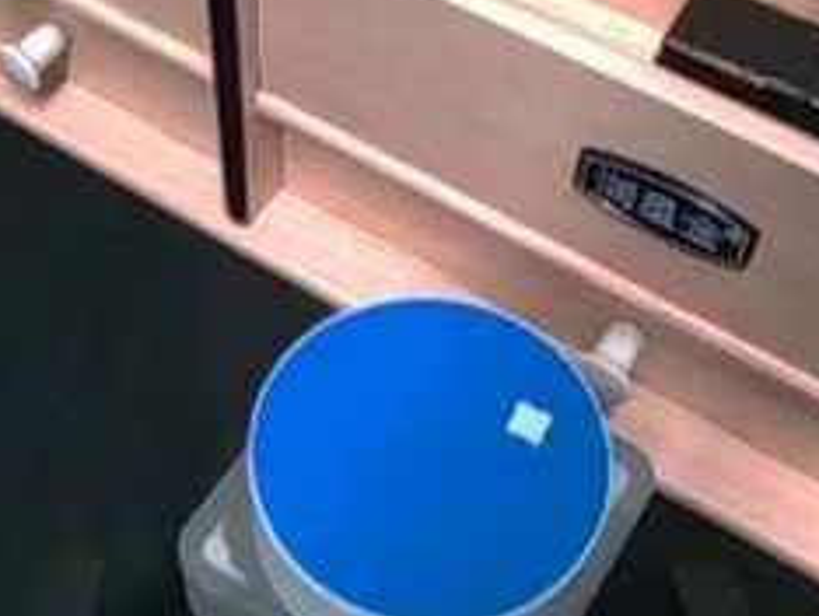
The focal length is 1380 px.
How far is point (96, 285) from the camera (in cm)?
28.1
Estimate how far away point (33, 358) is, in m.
0.271
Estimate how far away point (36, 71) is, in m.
0.289
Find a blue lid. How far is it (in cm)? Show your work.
Location: (425, 439)
Edge pixels: (250, 462), (610, 462)
Size in pixels = 610 − 250 = 360 px
Physical size ≈ 5.2 cm
Depth = focal length × physical size ÷ size in pixels = 1380 × 5.2 ÷ 360 = 19.9 cm
